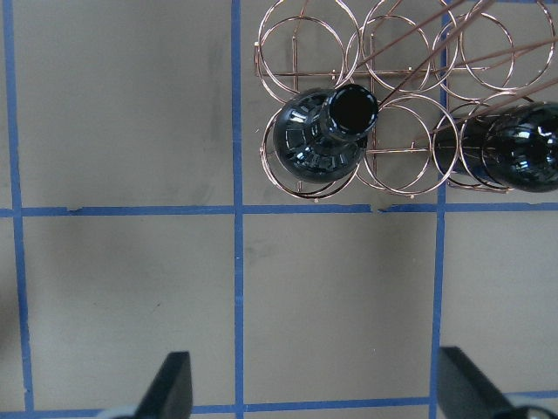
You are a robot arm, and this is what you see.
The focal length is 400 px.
How much distance separates the camera from the spot at (478, 324)? -> Approximately 0.488 m.
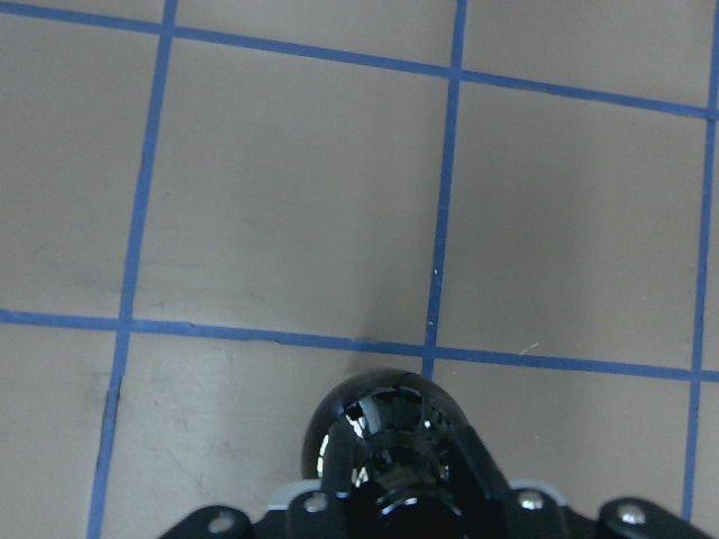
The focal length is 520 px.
How much distance separates the camera from the spot at (515, 423)? -> Approximately 0.432 m.
